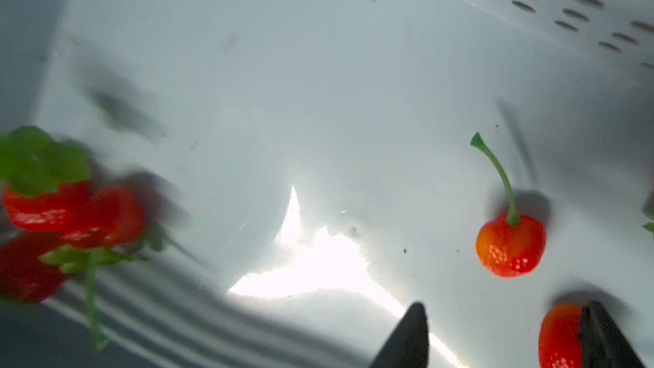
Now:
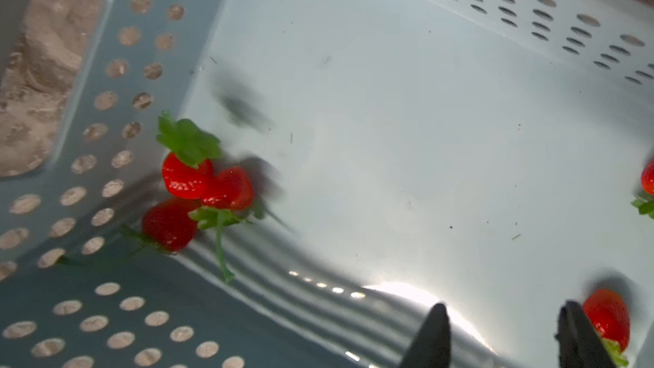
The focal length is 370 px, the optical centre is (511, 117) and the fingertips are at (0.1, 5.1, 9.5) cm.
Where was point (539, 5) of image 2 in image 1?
out of view
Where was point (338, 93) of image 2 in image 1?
[251, 85]
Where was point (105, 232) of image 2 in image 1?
out of view
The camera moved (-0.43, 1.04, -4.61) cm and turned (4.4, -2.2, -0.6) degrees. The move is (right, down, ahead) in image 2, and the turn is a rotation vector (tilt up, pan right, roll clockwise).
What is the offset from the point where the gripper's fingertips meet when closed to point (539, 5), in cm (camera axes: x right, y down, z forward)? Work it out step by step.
In image 1: out of view, so can't triangulate
Estimated depth ≈ 12.2 cm
Right of the camera ≈ 1.0 cm
Down from the camera ≈ -3.4 cm
From the fingertips = (right, down, depth) − fingertips = (1.0, -3.4, 12.2) − (0.1, 5.1, 9.5) = (0.9, -8.5, 2.7) cm
Between the fingers? no
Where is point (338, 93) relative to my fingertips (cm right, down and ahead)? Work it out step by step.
In image 1: (251, 85)
Lens distortion: small
Without the rotation = (251, 85) rotated by (-4.4, 2.2, 0.6) degrees = (273, 111)
Parallax in x = 273 − 338 = -65 px
Pixels from centre = 273 − 511 = -238 px
Depth = (focal length × move right − pixels from centre × move ahead) / parallax = (370 × (-0.43) − (-238) × (-4.61)) / (-65) = (-159.1 − 1097.18) / (-65) = -1256.28 / (-65) = 19.3 cm
Right of the camera = (x − centre x) × depth / focal length = (338 − 511) × 19.3 / 370 = -9.0 cm
Down from the camera = (y − centre y) × depth / focal length = (93 − 117) × 19.3 / 370 = -1.3 cm
From the fingertips = (right, down, depth) − fingertips = (-9.0, -1.3, 19.3) − (0.1, 5.1, 9.5) = (-9.1, -6.4, 9.8) cm
Between the fingers? no
